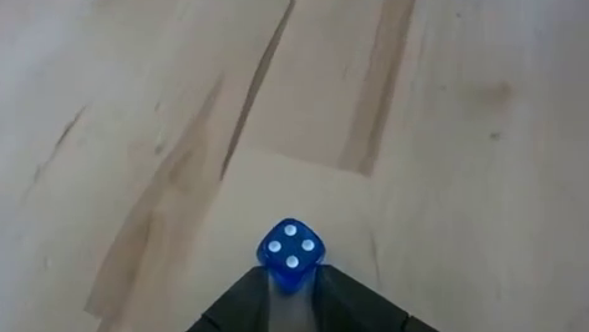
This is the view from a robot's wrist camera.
[request] Does the hand have to go higher or lower in its camera image to point at the small blue die?
A: down
B: up
[reply] B: up
[request] Measure the sideways offset of the small blue die from the jaws. A rough figure will do.
[reply] left by 2 millimeters
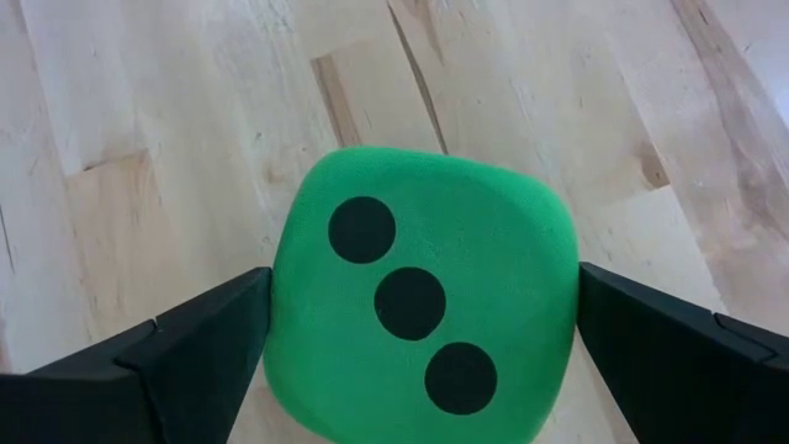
[request] Measure the sideways offset of the green die from the jaws. A rough figure will do.
[reply] left by 4 millimeters
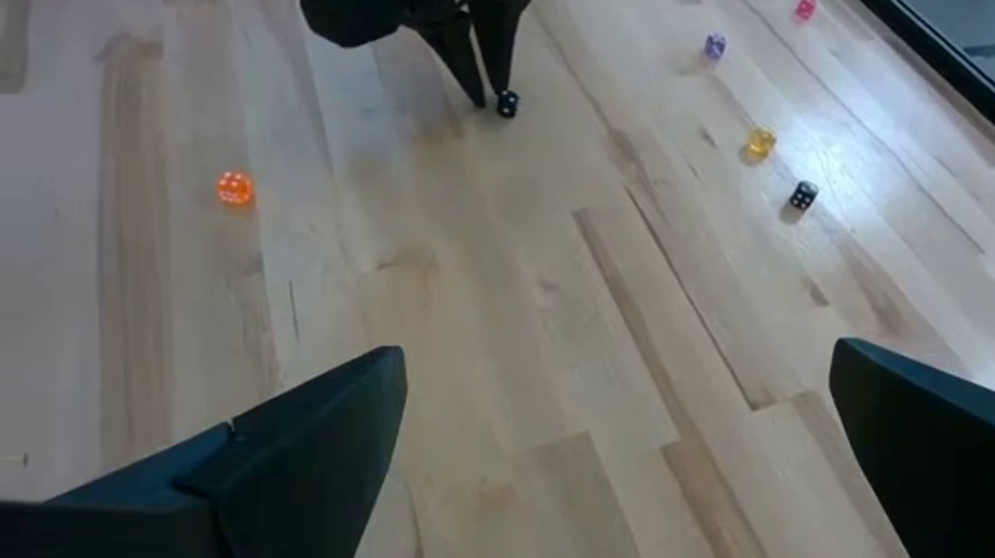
[request] Measure the sideways offset of the yellow die seen at <760, 144> from the jaws.
A: right by 125 millimeters
B: left by 125 millimeters
[reply] A: right by 125 millimeters
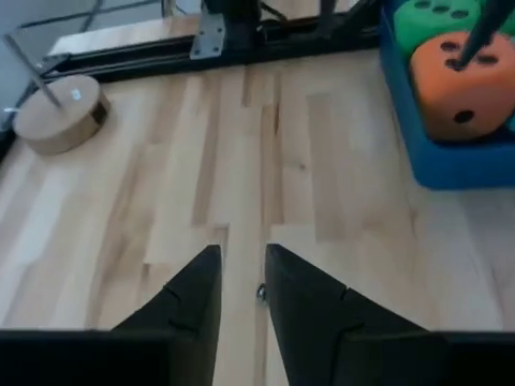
[request] Measure the sideways offset of the orange-red die seen at <462, 79> from the jaws.
A: right by 213 millimeters
B: left by 213 millimeters
[reply] A: right by 213 millimeters
